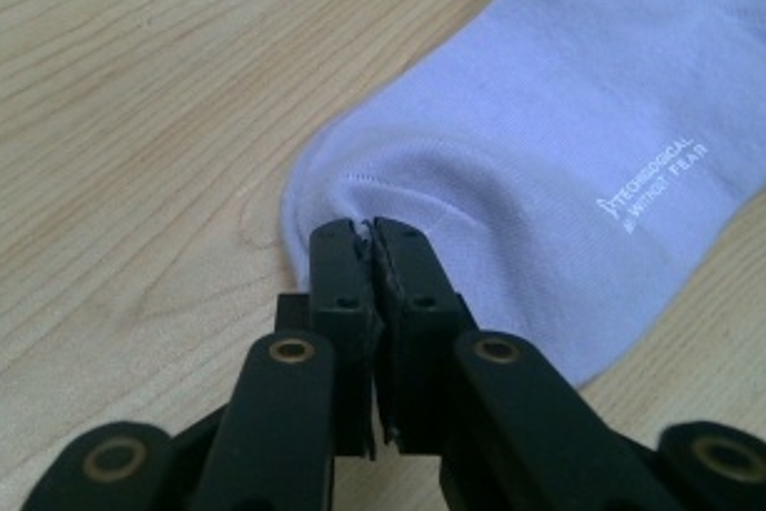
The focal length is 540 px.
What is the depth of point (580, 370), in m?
0.100
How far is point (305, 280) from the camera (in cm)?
11.9
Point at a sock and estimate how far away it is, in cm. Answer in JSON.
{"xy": [572, 140], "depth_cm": 12.6}
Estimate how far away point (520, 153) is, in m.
0.119
